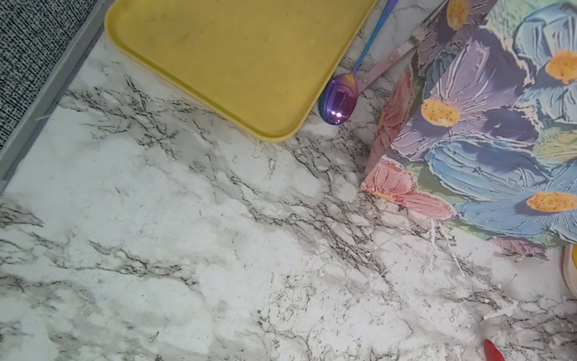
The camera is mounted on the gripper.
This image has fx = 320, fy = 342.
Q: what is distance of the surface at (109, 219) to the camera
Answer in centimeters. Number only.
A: 31.9
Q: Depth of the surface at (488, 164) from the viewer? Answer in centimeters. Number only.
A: 22.3
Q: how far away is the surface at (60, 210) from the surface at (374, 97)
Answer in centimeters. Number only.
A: 33.3
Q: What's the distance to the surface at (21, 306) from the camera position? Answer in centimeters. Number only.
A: 29.3
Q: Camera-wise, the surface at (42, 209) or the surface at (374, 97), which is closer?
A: surface at (42, 209)
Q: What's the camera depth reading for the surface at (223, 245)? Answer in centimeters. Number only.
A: 31.7
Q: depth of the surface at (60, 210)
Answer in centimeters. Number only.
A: 31.9
